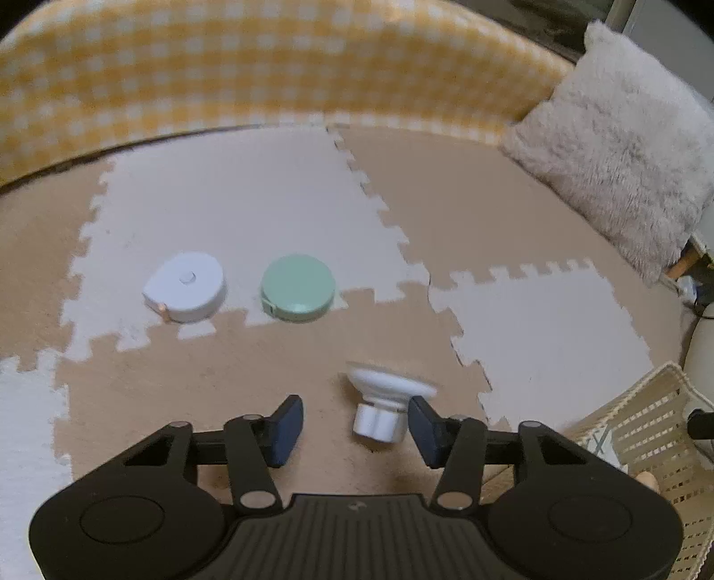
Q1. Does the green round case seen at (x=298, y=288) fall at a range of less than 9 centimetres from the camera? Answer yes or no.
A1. no

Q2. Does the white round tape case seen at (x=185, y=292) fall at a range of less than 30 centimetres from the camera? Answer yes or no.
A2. yes

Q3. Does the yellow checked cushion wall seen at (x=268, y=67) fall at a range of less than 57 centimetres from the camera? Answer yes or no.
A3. yes

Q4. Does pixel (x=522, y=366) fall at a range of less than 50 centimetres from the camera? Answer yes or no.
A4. yes

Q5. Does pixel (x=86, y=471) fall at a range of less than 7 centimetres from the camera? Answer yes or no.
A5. no

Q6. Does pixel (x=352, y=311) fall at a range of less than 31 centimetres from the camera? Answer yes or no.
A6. yes

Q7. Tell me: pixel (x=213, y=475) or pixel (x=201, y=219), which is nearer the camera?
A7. pixel (x=213, y=475)

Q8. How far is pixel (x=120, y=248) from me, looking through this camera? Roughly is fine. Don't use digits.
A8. twenty-two centimetres

